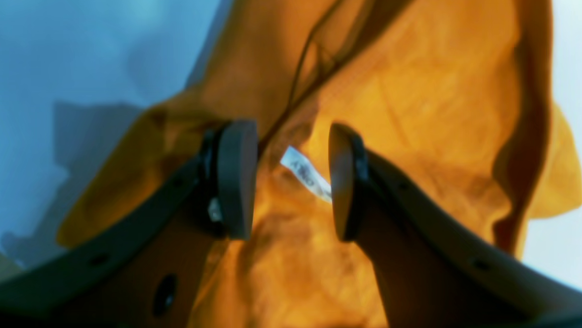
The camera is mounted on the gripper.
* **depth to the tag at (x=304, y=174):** 15.0 centimetres.
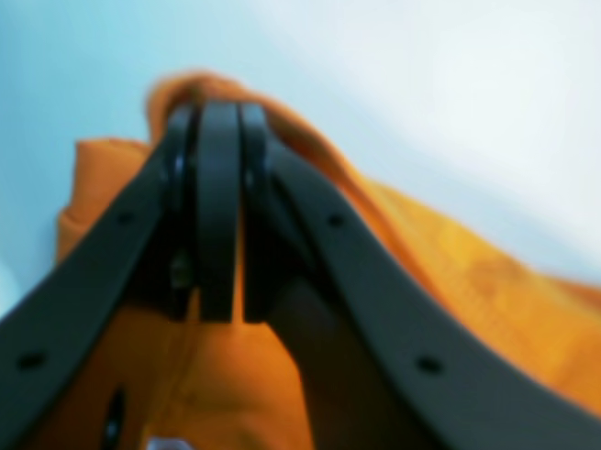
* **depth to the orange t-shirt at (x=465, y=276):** 18.4 centimetres.
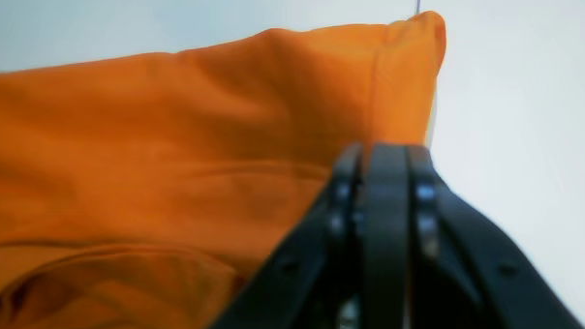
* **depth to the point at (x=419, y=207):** 9.2 centimetres.
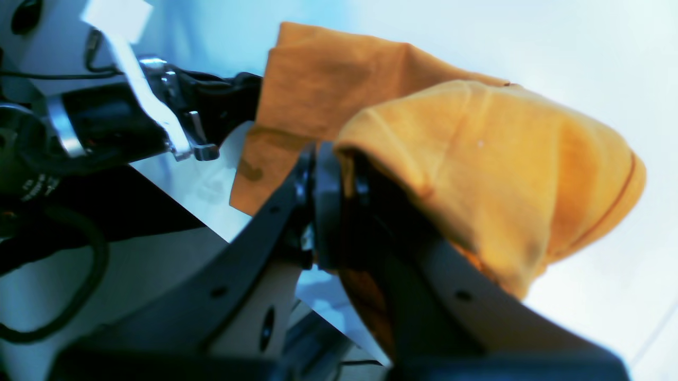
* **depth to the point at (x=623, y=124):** 18.4 centimetres.
